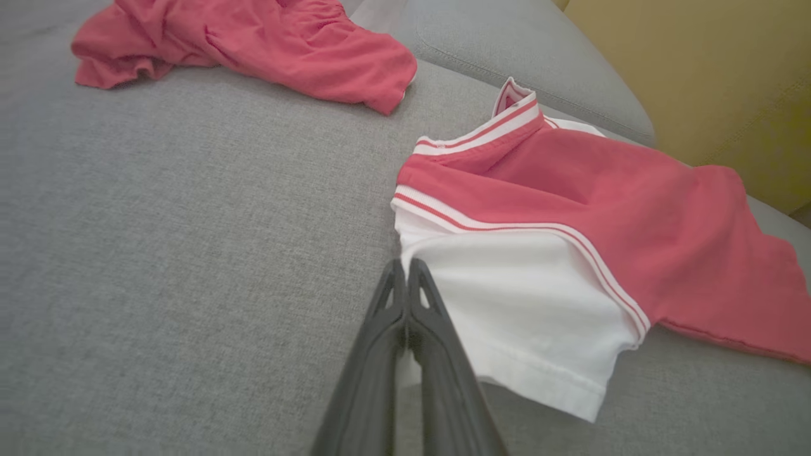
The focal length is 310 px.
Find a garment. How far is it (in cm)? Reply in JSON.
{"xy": [291, 42], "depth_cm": 25.6}
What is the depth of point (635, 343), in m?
0.15
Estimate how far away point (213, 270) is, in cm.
14.6
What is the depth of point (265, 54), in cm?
22.6
